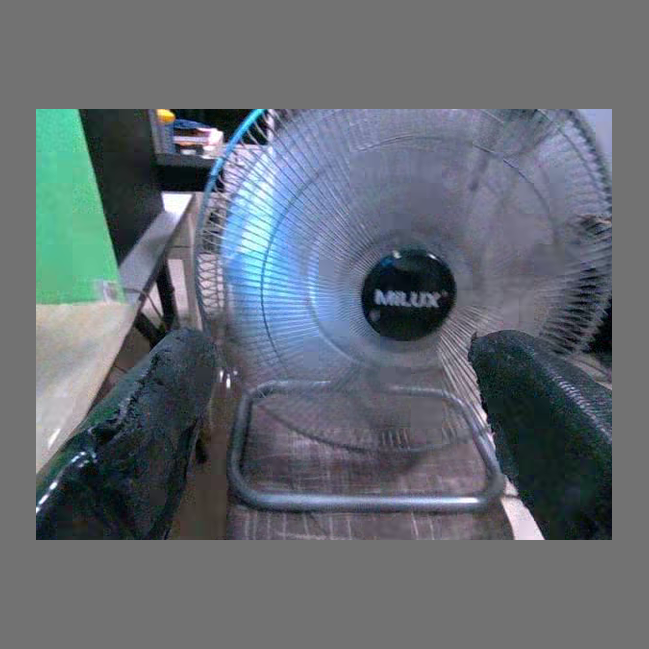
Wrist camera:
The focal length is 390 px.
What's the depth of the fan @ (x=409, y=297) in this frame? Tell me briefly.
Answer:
Seen from the camera, the fan @ (x=409, y=297) lies at a depth of 33.6 cm.
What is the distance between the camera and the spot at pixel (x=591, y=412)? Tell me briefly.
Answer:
The spot at pixel (x=591, y=412) is at a depth of 6.4 cm.
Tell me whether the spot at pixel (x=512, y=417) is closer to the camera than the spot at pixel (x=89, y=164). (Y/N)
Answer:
Y
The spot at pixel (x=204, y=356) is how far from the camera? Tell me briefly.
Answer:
The spot at pixel (x=204, y=356) lies at roughly 9.2 cm from the camera.
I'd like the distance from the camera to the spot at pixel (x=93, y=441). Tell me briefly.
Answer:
In camera coordinates, the spot at pixel (x=93, y=441) has a depth of 5.9 cm.
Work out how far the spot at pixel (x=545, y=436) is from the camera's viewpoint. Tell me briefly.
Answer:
Along the camera's viewing axis, the spot at pixel (x=545, y=436) is 7.2 cm out.
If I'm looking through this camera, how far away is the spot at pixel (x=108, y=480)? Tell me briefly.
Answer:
The depth of the spot at pixel (x=108, y=480) is 5.9 cm.
